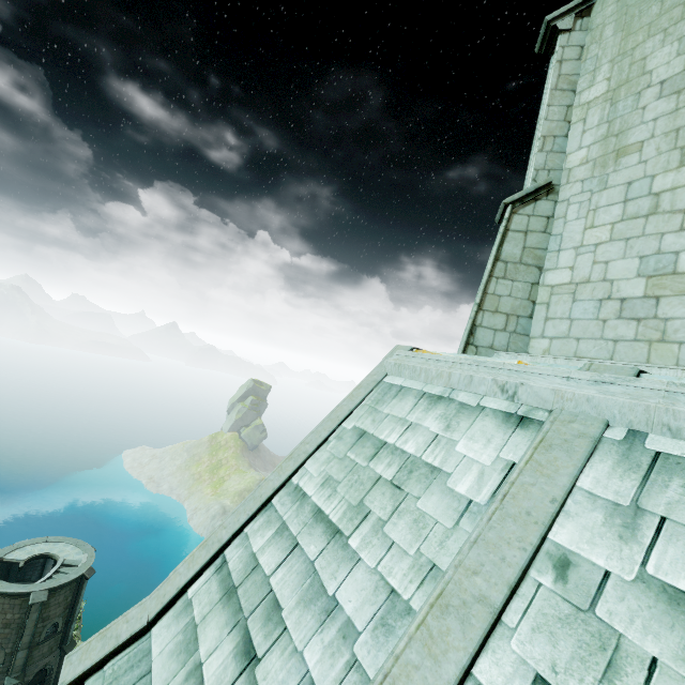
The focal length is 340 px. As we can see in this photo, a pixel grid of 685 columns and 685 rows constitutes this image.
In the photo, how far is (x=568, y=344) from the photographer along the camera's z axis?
6.17 m

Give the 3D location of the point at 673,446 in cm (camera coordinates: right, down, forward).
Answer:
(308, 97, 318)

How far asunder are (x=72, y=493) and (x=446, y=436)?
90461 millimetres

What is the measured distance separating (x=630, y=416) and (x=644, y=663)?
2.10 m

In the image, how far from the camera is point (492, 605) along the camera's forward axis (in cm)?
296

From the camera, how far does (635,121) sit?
6.13 m

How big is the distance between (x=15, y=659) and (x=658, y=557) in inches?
1482

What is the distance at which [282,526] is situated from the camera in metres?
5.34

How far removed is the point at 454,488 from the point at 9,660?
36606 mm

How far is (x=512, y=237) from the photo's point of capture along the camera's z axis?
23.5 ft

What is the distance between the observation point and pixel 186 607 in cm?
512

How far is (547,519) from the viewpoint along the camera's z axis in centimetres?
326

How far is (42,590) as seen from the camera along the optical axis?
23.8 meters

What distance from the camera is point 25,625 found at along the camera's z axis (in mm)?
23359

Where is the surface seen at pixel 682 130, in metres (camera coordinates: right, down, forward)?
(5.45, -3.41, 5.50)

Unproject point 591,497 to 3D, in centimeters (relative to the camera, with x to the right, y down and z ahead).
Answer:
(235, 146, 324)

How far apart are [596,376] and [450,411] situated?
1.91m

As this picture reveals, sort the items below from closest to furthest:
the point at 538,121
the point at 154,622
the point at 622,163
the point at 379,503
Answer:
the point at 379,503
the point at 154,622
the point at 622,163
the point at 538,121

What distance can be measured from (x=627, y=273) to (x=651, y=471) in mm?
3911

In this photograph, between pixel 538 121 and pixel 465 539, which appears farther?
pixel 538 121

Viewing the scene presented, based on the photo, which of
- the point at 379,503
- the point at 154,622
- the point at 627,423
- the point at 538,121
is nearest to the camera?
the point at 627,423

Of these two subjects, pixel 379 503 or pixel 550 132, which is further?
pixel 550 132

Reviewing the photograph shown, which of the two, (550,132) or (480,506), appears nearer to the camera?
(480,506)
